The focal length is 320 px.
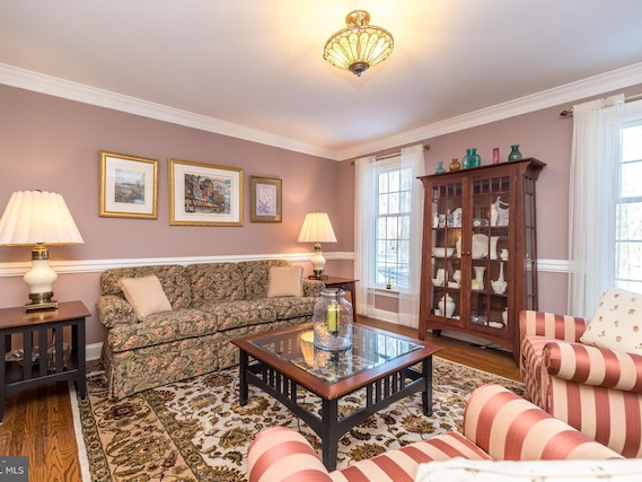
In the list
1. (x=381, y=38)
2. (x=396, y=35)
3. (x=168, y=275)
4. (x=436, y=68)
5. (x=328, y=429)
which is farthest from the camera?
(x=168, y=275)

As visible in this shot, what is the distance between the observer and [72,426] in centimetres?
187

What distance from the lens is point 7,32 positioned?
2.06m

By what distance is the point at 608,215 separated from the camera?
2.76 metres

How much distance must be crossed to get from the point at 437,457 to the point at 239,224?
3298 mm

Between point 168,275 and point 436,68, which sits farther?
point 168,275

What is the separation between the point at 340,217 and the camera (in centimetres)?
507

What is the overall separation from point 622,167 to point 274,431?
3.50 meters

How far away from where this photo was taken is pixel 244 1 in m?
1.85

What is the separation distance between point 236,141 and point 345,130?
4.46 feet

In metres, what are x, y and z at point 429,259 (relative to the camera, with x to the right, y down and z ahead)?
(1.22, 0.20, 3.65)

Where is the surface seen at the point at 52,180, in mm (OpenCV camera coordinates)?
(-2337, -531, 2707)

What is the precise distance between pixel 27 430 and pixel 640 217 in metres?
4.65

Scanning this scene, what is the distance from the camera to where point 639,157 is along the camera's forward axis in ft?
9.06

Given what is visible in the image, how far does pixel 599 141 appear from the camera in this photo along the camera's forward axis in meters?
2.79

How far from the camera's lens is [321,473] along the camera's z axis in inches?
30.0

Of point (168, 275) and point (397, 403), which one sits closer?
point (397, 403)

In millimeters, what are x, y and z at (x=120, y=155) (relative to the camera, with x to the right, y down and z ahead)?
(-1938, -827, 3021)

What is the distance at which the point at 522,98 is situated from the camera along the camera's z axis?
3.19m

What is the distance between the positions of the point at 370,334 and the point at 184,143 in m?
2.79

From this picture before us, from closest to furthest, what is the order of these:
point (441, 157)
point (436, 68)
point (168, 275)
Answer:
point (436, 68) < point (168, 275) < point (441, 157)

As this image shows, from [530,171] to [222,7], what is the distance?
9.60ft
